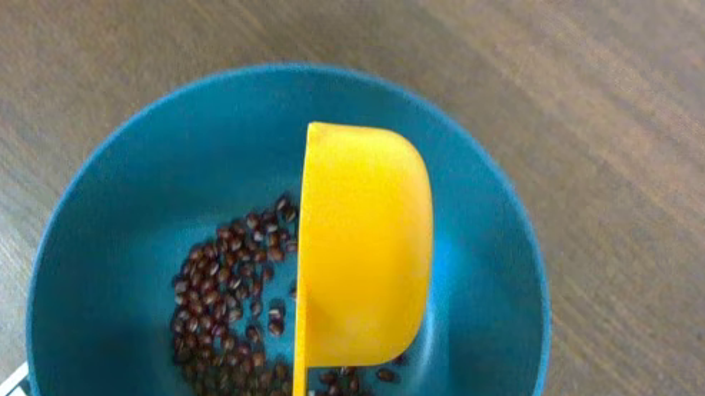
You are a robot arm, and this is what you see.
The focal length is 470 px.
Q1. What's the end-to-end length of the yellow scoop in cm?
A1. 5.9

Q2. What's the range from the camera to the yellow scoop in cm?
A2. 10.8

